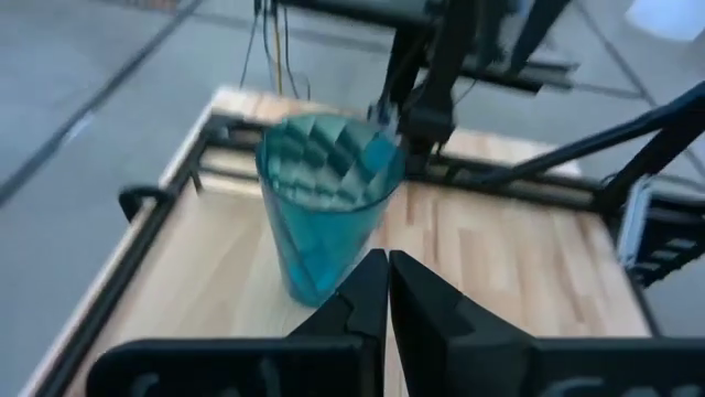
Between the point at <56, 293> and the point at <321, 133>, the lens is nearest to the point at <321, 133>.
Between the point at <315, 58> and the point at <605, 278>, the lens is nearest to the point at <605, 278>.
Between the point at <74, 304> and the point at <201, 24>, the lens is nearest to the point at <74, 304>.
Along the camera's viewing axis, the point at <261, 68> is 2.19 m out.
